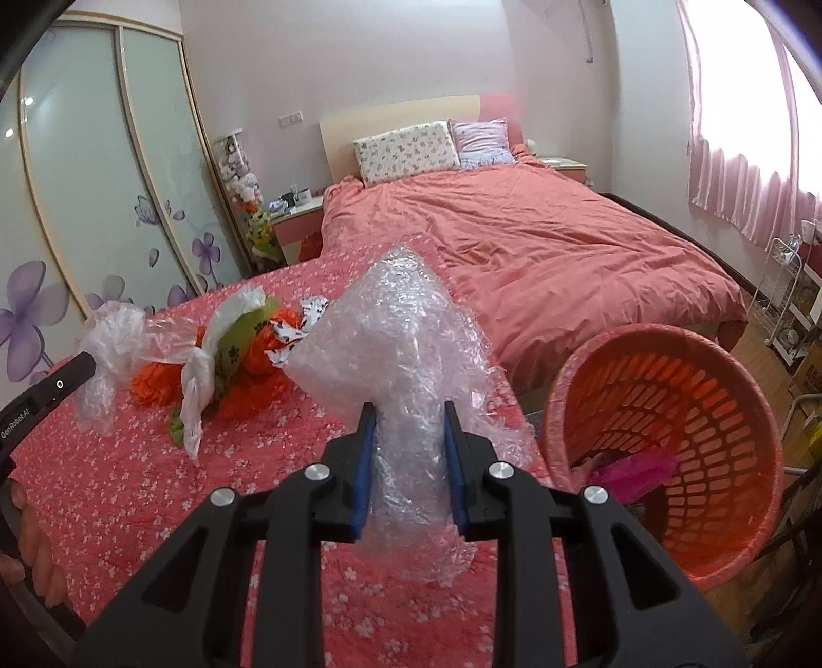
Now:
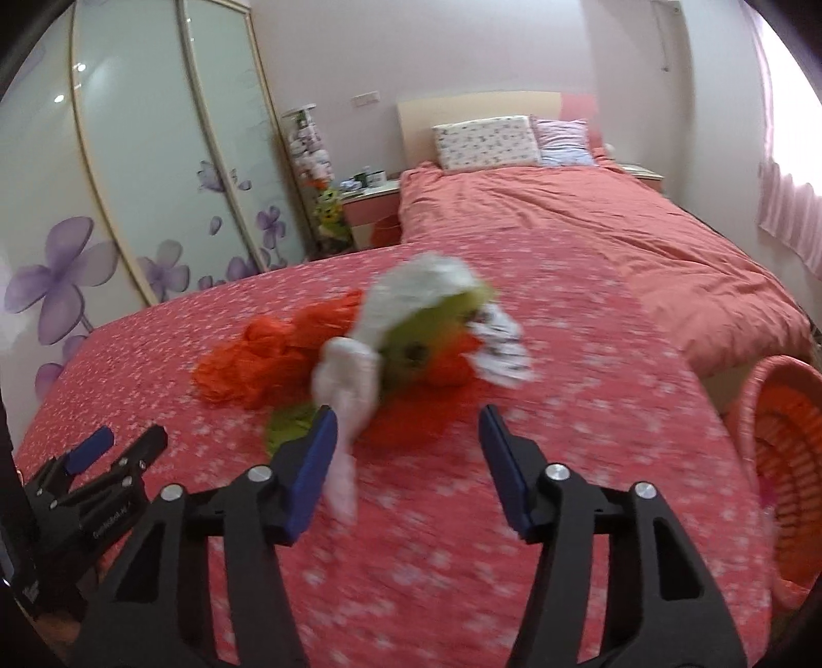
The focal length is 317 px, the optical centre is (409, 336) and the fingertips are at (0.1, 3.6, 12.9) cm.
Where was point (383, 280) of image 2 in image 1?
[221, 307]
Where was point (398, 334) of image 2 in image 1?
[222, 342]
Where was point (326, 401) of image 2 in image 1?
[184, 389]
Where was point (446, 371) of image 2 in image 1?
[255, 363]
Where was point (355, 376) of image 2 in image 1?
[199, 371]
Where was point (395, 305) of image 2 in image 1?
[221, 323]
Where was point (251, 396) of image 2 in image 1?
[162, 396]
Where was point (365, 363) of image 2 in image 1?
[204, 361]
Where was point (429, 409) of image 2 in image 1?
[252, 391]
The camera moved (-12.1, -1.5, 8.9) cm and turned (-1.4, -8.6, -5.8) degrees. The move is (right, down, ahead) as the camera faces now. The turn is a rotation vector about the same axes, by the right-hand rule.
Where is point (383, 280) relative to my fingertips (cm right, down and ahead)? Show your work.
In image 1: (221, 307)
Lens distortion: too large to triangulate
Estimated depth: about 20.0 cm
Right of the camera = (x - centre x) * depth / focal length = (383 - 409) * 20.0 / 317 = -1.6 cm
Down from the camera = (y - centre y) * depth / focal length = (280 - 336) * 20.0 / 317 = -3.5 cm
From the fingertips = (right, down, depth) - fingertips = (-1.6, -3.5, 20.0) - (0.1, 3.6, 12.9) = (-1.7, -7.1, 7.1) cm
Between the fingers? no
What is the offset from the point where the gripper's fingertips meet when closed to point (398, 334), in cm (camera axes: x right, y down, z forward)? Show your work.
In image 1: (222, 342)
Lens distortion: too large to triangulate
Estimated depth: about 18.4 cm
Right of the camera = (x - centre x) * depth / focal length = (398 - 409) * 18.4 / 317 = -0.6 cm
Down from the camera = (y - centre y) * depth / focal length = (334 - 336) * 18.4 / 317 = -0.1 cm
From the fingertips = (right, down, depth) - fingertips = (-0.6, -0.1, 18.4) - (0.1, 3.6, 12.9) = (-0.7, -3.7, 5.5) cm
Between the fingers? no
